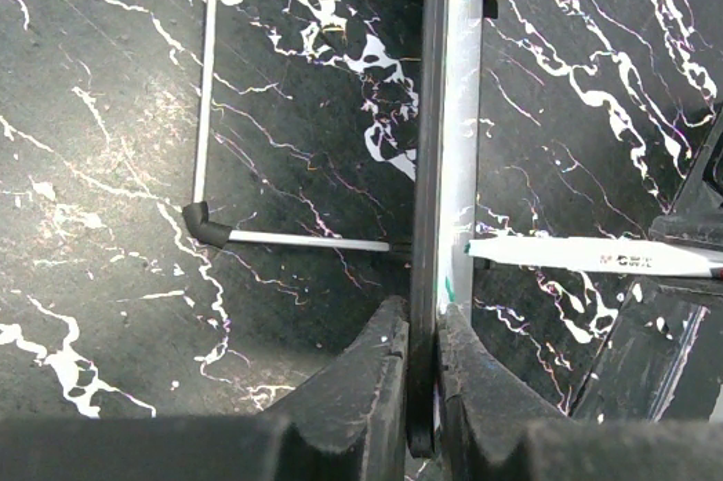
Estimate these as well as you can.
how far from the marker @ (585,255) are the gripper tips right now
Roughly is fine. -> 2 inches.
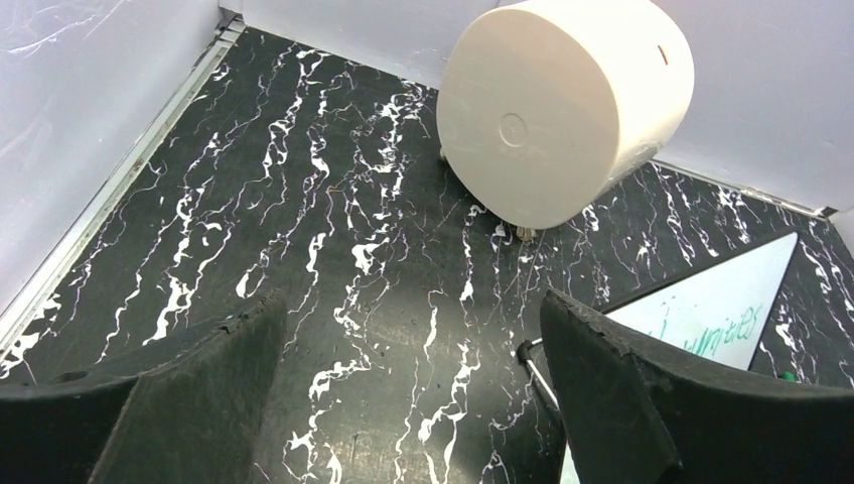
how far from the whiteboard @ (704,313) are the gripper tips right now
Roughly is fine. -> 13 inches.
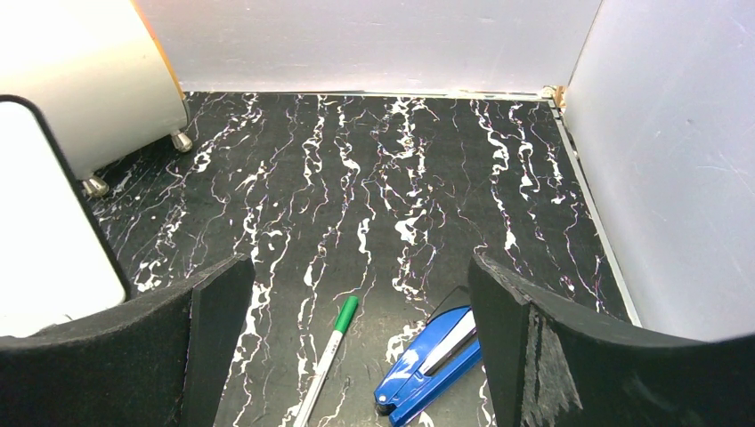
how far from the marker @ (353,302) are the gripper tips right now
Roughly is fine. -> 10 inches.
